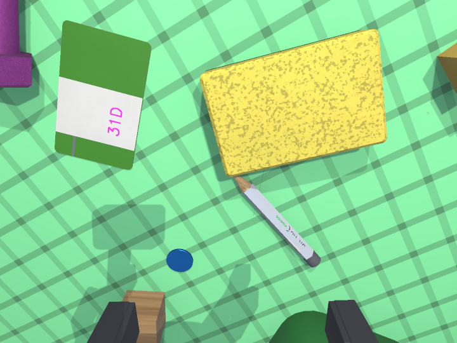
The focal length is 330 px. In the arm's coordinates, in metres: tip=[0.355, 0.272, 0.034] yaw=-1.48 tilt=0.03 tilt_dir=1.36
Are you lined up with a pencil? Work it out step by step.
Pencil: pixel (277, 221)
Going straight down, the gripper lands at: (234, 189)
Gap right in the image ≈ 0.030 m
Gap up in the image ≈ -0.020 m
Image right, in the arm's axes = (cos(yaw), sin(yaw)) = (cos(-1.48), sin(-1.48)) = (0.091, -0.996)
Image up, in the arm's axes = (-sin(yaw), cos(yaw)) = (0.996, 0.091)
Move = gap right * image right + gap up * image up = 0.030 * (0.091, -0.996) + (-0.020) * (0.996, 0.091) = (-0.017, -0.032) m
Goal = tip + move = (0.355, 0.272) + (-0.017, -0.032) = (0.338, 0.240) m
Length of the move = sqrt((-0.017)^2 + (-0.032)^2) = 0.036 m
Lined up (within 0.02 m)? 0.036 >= 0.02, so no
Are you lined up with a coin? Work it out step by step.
Coin: pixel (179, 260)
Going straight down, the gripper lands at: (234, 189)
Gap right in the image ≈ -0.044 m
Gap up in the image ≈ -0.059 m
Image right, in the arm's axes = (cos(yaw), sin(yaw)) = (cos(-1.48), sin(-1.48)) = (0.091, -0.996)
Image up, in the arm's axes = (-sin(yaw), cos(yaw)) = (0.996, 0.091)
Move = gap right * image right + gap up * image up = -0.044 * (0.091, -0.996) + (-0.059) * (0.996, 0.091) = (-0.063, 0.038) m
Goal = tip + move = (0.355, 0.272) + (-0.063, 0.038) = (0.292, 0.310) m
Length of the move = sqrt((-0.063)^2 + 0.038^2) = 0.074 m
Lined up (within 0.02 m)? 0.074 >= 0.02, so no
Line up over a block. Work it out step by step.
Block: pixel (148, 314)
Going straight down, the gripper lands at: (234, 189)
Gap right in the image ≈ -0.066 m
Gap up in the image ≈ -0.092 m
Image right, in the arm's axes = (cos(yaw), sin(yaw)) = (cos(-1.48), sin(-1.48)) = (0.091, -0.996)
Image up, in the arm's axes = (-sin(yaw), cos(yaw)) = (0.996, 0.091)
Move = gap right * image right + gap up * image up = -0.066 * (0.091, -0.996) + (-0.092) * (0.996, 0.091) = (-0.098, 0.057) m
Goal = tip + move = (0.355, 0.272) + (-0.098, 0.057) = (0.257, 0.329) m
Length of the move = sqrt((-0.098)^2 + 0.057^2) = 0.113 m
Lined up before moving (within 0.02 m)? 0.113 >= 0.02, so no
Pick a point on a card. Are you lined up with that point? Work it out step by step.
Card: pixel (100, 94)
Going straight down, the gripper lands at: (234, 189)
Gap right in the image ≈ -0.086 m
Gap up in the image ≈ 0.068 m
Image right, in the arm's axes = (cos(yaw), sin(yaw)) = (cos(-1.48), sin(-1.48)) = (0.091, -0.996)
Image up, in the arm's axes = (-sin(yaw), cos(yaw)) = (0.996, 0.091)
Move = gap right * image right + gap up * image up = -0.086 * (0.091, -0.996) + 0.068 * (0.996, 0.091) = (0.060, 0.092) m
Goal = tip + move = (0.355, 0.272) + (0.060, 0.092) = (0.415, 0.364) m
Length of the move = sqrt(0.060^2 + 0.092^2) = 0.110 m
Lined up (within 0.02 m)? 0.110 >= 0.02, so no
